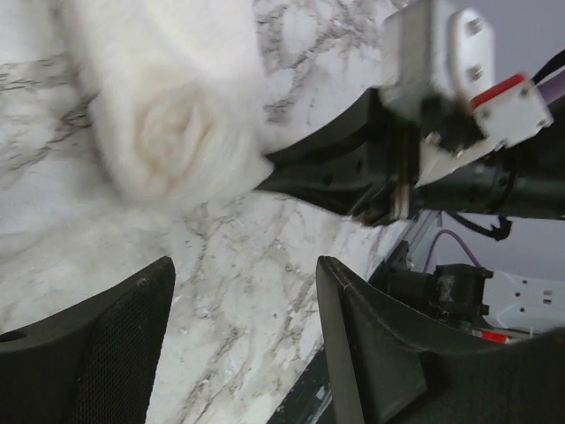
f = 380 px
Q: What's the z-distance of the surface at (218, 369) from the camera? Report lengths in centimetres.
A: 30 centimetres
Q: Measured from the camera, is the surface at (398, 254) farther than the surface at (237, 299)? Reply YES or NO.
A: YES
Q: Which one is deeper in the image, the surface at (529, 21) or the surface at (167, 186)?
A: the surface at (529, 21)
